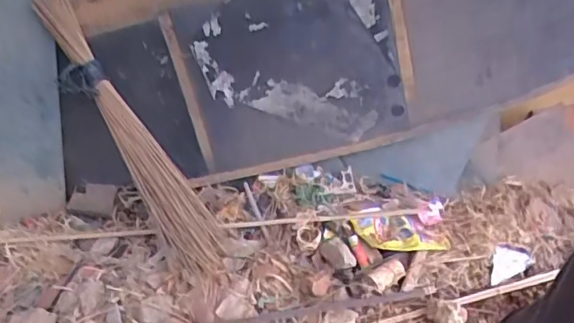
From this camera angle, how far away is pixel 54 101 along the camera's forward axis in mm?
1091

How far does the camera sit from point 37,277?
3.354ft

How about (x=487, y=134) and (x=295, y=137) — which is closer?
(x=295, y=137)

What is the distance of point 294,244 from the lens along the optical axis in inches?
41.33

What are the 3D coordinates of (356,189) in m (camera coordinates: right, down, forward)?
(0.152, 0.062, 1.228)

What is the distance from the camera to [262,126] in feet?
3.802

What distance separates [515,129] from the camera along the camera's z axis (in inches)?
48.43

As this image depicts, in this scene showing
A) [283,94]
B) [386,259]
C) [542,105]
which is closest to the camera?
[386,259]

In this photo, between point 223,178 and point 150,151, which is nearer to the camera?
point 150,151

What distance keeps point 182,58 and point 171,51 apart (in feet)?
0.092

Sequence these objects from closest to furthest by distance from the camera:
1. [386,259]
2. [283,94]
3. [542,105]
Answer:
[386,259]
[283,94]
[542,105]

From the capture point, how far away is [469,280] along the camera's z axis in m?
1.010

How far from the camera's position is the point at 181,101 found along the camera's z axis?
1.133 m

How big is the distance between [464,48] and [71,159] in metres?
0.885

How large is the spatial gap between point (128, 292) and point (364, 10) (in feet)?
2.362

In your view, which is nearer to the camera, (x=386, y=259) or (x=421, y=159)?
(x=386, y=259)

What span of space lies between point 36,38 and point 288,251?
2.076 ft

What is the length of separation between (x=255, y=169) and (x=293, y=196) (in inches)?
4.16

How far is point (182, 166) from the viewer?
45.73 inches

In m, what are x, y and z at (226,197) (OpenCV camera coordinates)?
(-0.126, 0.074, 1.138)

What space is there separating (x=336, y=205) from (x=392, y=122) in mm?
207

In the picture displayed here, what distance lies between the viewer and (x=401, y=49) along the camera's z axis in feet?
3.617

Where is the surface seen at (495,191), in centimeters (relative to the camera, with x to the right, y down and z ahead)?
(44.0, 6.3, 119.9)
